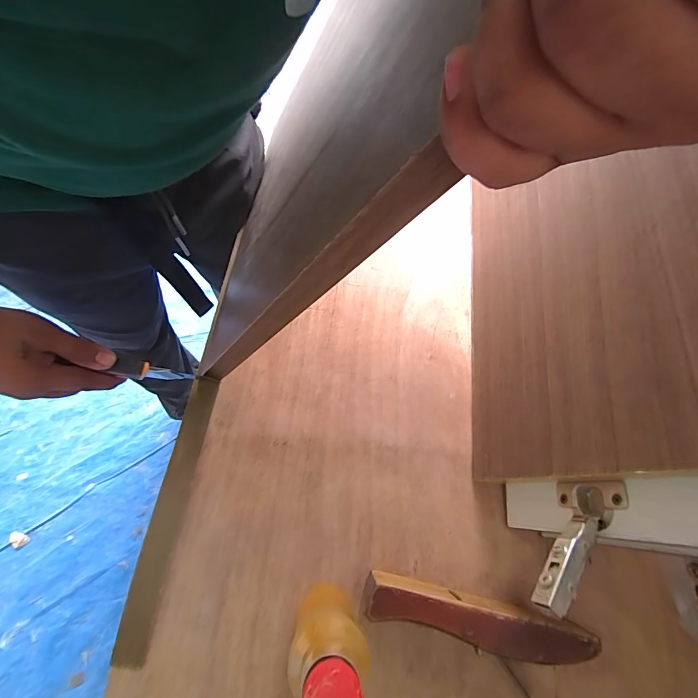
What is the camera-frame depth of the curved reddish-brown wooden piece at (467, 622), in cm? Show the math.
Opposite edges: (362, 595), (600, 652)
Physical size across the line of sight ≈ 21.6 cm
Size in the image = √((600 - 362)² + (652 - 595)²) = 245 px
Focal length ≈ 370 px
Depth = focal length × physical size / size in the image = 370 × 21.6 / 245 = 32.6 cm
